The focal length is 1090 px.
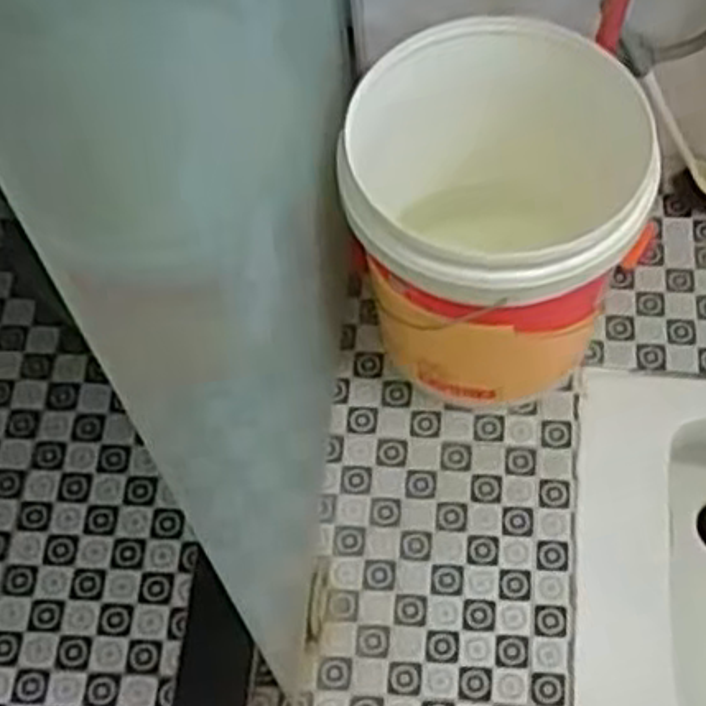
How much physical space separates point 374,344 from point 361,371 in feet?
0.189

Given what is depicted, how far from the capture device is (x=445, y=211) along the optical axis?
126.5cm

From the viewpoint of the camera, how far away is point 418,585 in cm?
118.8

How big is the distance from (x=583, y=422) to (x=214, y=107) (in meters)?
0.595

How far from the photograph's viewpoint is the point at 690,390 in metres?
1.302

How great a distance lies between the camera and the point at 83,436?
4.263ft

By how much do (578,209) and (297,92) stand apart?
0.402m

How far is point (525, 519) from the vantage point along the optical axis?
122.7cm

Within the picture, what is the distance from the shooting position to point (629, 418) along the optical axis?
130.5 centimetres

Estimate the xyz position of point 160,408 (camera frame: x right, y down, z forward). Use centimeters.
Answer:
(-22.3, 6.9, 129.5)

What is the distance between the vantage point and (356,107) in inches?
45.02

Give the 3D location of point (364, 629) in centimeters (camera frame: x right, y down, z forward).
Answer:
(1.3, 30.4, 117.2)

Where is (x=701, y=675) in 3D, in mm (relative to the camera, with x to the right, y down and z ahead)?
(442, 408, 1318)

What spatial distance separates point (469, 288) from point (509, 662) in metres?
0.411

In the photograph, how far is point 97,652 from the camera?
3.784 feet

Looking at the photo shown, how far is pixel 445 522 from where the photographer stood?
122.9 centimetres

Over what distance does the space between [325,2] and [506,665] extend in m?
0.692
